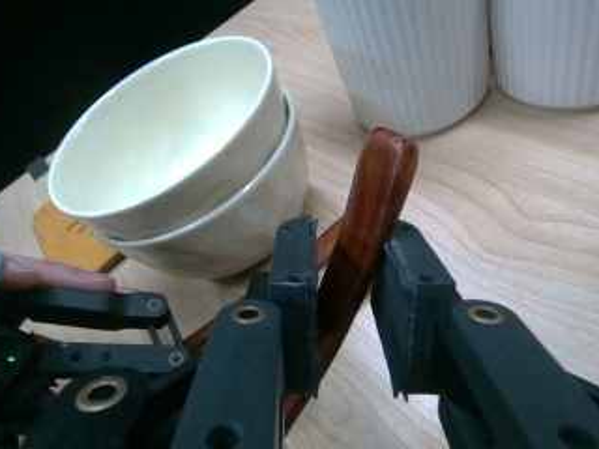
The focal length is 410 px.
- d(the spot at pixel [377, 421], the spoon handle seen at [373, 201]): 10.5 cm
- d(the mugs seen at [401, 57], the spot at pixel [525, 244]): 10.6 cm
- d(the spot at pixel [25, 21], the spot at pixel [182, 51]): 36.1 cm
